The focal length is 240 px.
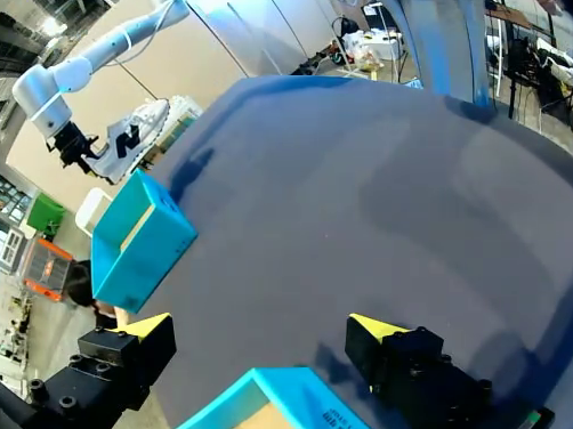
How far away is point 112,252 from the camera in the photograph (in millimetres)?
687

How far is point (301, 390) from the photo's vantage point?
8.52 inches

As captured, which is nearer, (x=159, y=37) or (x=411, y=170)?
(x=411, y=170)

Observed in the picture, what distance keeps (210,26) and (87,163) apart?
197.3cm

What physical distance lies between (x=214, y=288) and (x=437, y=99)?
672 mm

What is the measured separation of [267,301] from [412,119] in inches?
19.05

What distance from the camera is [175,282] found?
526 mm

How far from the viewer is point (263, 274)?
43.0 centimetres

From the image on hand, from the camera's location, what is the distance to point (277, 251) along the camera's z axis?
0.443 m

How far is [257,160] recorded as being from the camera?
2.047 feet

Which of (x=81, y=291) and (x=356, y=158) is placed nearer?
(x=356, y=158)

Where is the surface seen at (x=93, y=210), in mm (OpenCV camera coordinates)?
(-1783, -64, 1715)

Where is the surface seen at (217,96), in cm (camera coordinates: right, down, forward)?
(-65.6, -118.5, 212.5)

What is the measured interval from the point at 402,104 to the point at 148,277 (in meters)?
0.760

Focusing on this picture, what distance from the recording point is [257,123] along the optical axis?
73.6 cm

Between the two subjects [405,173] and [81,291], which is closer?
[405,173]

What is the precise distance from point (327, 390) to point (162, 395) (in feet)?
1.221

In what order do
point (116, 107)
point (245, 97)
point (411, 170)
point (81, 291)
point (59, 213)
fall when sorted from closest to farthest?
point (411, 170) → point (81, 291) → point (245, 97) → point (116, 107) → point (59, 213)

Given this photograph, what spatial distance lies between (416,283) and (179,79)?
2.371 metres

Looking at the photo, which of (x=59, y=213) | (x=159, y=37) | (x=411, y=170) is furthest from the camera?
(x=59, y=213)

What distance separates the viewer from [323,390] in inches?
9.99

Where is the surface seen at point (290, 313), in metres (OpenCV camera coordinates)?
(0.009, 0.158, 0.365)

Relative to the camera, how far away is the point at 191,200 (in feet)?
2.228
